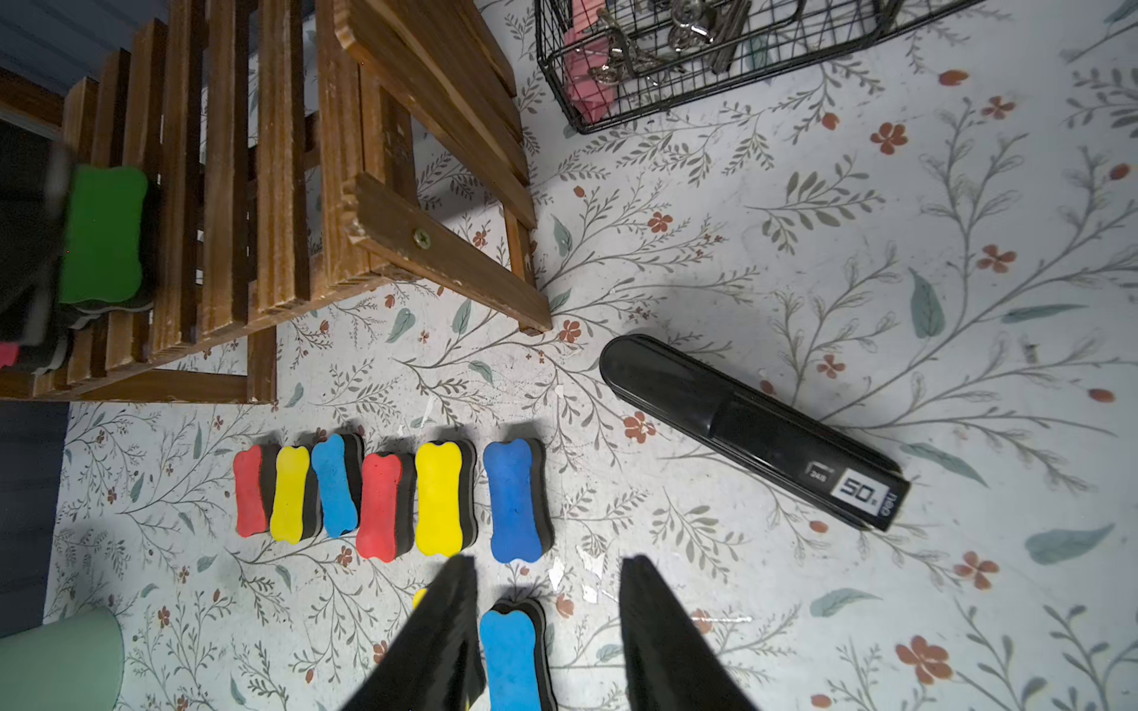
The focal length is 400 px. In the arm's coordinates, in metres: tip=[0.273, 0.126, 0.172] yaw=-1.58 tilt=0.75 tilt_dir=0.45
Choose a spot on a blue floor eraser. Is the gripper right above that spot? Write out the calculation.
Blue floor eraser: at (511, 652)
Where the gripper would land: (654, 489)
Error right in the picture ~ -0.086 m
Error up in the picture ~ -0.092 m
Picture right, in the arm's axes = (cos(yaw), sin(yaw)) = (cos(-1.58), sin(-1.58)) = (-0.009, -1.000)
Picture up, in the arm's axes = (-sin(yaw), cos(yaw)) = (1.000, -0.009)
Move = error right * picture right + error up * picture up = -0.086 * (-0.009, -1.000) + (-0.092) * (1.000, -0.009) = (-0.091, 0.087) m
New position = tip + move = (0.273, 0.126) + (-0.091, 0.087) = (0.182, 0.213) m
Length of the move = sqrt((-0.091)**2 + 0.087**2) = 0.126 m
Lined up (within 0.02 m)? 0.126 >= 0.02, so no
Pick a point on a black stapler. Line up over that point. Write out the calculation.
Black stapler: at (751, 431)
Where the gripper would land: (654, 489)
Error right in the picture ~ 0.053 m
Error up in the picture ~ 0.033 m
Picture right, in the arm's axes = (cos(yaw), sin(yaw)) = (cos(-1.58), sin(-1.58)) = (-0.009, -1.000)
Picture up, in the arm's axes = (-sin(yaw), cos(yaw)) = (1.000, -0.009)
Move = error right * picture right + error up * picture up = 0.053 * (-0.009, -1.000) + 0.033 * (1.000, -0.009) = (0.033, -0.053) m
New position = tip + move = (0.273, 0.126) + (0.033, -0.053) = (0.306, 0.073) m
Length of the move = sqrt(0.033**2 + (-0.053)**2) = 0.062 m
Lined up before the move (within 0.02 m)? 0.062 >= 0.02, so no
